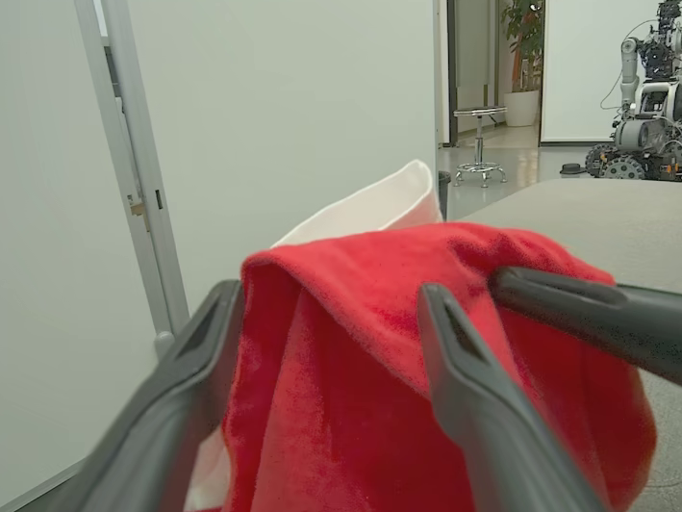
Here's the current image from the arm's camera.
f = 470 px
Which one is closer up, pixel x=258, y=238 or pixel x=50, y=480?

pixel x=50, y=480

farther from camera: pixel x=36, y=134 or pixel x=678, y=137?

pixel x=678, y=137

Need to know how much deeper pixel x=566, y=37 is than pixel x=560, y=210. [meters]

2.500m

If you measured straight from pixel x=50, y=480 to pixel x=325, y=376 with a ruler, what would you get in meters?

0.861m

